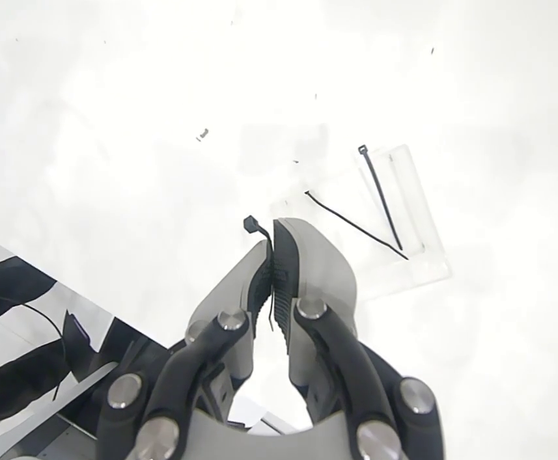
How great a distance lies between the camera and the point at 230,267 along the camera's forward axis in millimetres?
260

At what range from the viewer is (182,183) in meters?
0.245

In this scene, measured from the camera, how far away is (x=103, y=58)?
0.227 meters

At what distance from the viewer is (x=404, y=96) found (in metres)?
0.206

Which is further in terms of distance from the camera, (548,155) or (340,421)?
(548,155)

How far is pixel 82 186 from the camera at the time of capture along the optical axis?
0.259 metres

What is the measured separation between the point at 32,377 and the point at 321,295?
1.092m

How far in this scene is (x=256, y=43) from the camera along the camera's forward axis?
0.688 feet

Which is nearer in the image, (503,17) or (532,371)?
(503,17)

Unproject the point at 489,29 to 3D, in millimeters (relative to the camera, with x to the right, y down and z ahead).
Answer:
(131, -125, 190)

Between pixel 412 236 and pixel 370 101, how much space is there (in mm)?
106

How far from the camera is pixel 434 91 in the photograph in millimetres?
203

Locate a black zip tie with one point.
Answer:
[253, 221]

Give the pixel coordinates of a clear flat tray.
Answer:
[409, 198]

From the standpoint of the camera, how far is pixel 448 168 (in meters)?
0.214

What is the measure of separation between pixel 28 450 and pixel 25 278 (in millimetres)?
619

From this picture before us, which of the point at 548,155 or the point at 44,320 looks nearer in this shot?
the point at 548,155

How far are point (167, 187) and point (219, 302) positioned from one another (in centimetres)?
18.5

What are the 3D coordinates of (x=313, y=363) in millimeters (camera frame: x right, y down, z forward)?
(10, 39, 83)
